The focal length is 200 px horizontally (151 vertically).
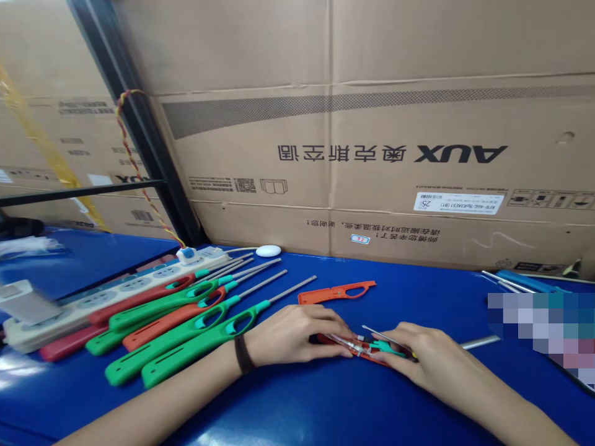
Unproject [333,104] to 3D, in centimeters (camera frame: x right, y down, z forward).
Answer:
(6.1, -25.6, 32.0)

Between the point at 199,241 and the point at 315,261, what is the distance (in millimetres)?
339

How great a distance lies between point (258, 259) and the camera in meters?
0.523

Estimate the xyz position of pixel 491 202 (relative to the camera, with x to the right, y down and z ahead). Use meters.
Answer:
(0.347, -0.050, 0.291)

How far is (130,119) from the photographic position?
1.505 feet

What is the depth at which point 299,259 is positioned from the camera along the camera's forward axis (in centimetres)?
49.8

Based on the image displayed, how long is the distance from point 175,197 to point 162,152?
126mm

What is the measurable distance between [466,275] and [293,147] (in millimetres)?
506

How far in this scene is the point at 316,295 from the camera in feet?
1.196

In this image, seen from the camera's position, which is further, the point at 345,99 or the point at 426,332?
the point at 345,99

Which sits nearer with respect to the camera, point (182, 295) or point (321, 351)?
point (321, 351)

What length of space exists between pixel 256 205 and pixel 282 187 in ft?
0.311

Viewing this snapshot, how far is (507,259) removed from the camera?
343mm

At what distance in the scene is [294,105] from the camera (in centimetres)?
34.4

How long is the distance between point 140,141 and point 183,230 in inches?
10.51

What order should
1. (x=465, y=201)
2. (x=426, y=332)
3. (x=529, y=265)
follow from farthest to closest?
(x=529, y=265)
(x=465, y=201)
(x=426, y=332)

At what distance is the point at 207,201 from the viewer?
1.788ft

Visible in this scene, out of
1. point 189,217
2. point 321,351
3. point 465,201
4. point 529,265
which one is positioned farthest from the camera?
point 189,217

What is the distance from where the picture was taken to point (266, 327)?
25.1cm

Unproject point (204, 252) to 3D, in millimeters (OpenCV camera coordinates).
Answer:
(-204, 92, 518)

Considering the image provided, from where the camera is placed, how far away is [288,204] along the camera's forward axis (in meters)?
0.453

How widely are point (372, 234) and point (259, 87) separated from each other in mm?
410
